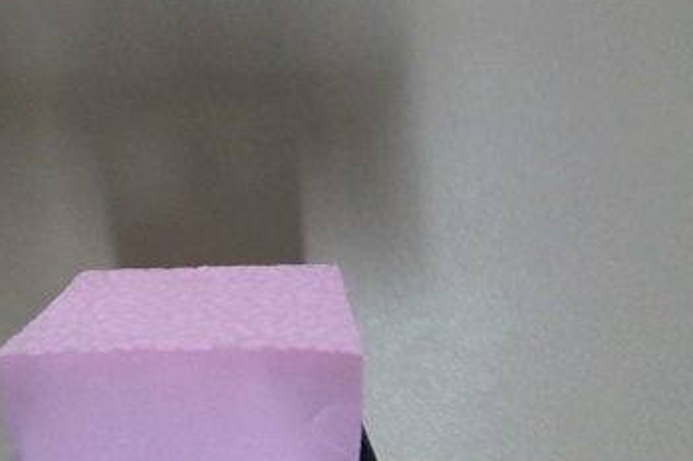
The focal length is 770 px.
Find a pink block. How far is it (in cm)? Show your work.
Position in the image: (183, 402)
Opposite edges: (14, 453), (358, 453)
Span in pixels = 358 - 14 = 344 px
Real span ~ 5.3 cm
Depth = focal length * real span / span in pixels = 770 * 5.3 / 344 = 11.9 cm
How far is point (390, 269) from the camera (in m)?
0.25
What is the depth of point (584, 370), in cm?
24.7
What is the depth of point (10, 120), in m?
0.26
